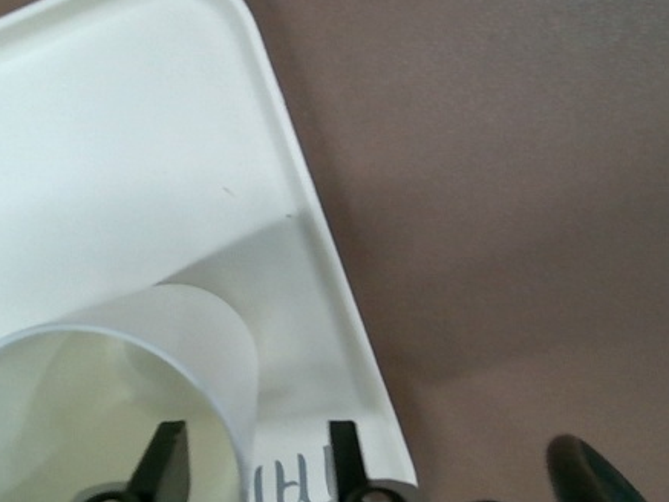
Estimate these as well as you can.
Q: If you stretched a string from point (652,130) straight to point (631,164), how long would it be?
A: 1.2 cm
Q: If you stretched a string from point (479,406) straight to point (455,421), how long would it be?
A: 1.0 cm
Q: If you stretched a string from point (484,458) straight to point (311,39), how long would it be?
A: 15.9 cm
